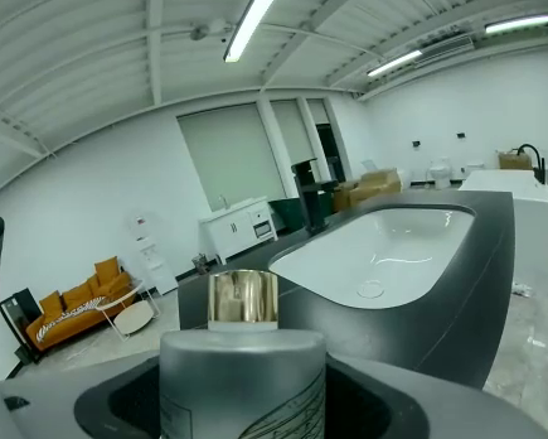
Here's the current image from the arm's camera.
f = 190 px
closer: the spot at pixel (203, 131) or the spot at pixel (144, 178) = The spot at pixel (144, 178)
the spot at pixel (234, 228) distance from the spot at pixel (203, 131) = 187 cm
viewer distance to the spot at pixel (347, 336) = 16 cm
